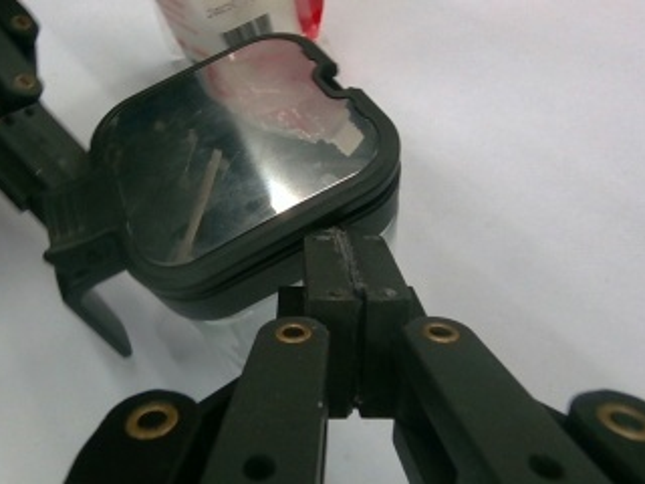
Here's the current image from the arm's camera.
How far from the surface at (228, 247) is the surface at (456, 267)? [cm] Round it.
The distance is about 12 centimeters.
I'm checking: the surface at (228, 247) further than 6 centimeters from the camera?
yes
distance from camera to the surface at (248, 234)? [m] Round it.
That's 0.09 meters.
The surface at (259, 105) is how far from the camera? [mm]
Close to 118 millimeters.
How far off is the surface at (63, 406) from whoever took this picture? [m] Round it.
I'd say 0.18 meters.
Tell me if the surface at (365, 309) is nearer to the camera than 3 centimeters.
no
